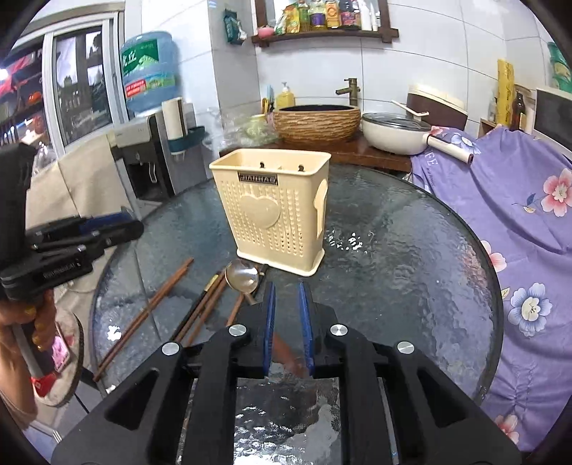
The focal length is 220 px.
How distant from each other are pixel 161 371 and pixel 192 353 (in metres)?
0.02

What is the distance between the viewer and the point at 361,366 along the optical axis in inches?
2.29

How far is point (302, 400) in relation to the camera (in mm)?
171

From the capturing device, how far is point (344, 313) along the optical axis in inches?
9.93

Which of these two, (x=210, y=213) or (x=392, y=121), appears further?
(x=392, y=121)

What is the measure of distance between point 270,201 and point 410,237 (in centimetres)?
26.6

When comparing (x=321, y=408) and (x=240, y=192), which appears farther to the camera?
(x=240, y=192)

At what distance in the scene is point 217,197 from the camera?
0.53 meters

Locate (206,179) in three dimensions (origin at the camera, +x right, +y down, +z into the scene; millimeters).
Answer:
(-424, -277, 1102)

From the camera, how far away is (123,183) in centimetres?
89.6

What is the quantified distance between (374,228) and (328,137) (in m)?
0.53

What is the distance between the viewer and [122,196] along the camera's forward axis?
0.91 metres

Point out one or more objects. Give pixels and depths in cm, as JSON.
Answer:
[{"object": "blurred brown chopstick", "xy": [290, 358], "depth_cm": 21.2}, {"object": "metal spoon", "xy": [243, 275], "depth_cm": 31.3}, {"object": "cream perforated utensil holder", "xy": [275, 215], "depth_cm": 26.1}]

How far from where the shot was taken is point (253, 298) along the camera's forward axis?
11.06 inches

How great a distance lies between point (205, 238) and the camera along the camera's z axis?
0.40m

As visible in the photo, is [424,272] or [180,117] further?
[180,117]

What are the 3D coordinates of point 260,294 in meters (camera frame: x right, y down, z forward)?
(-0.034, 0.085, 0.287)

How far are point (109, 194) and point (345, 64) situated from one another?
1.36 m
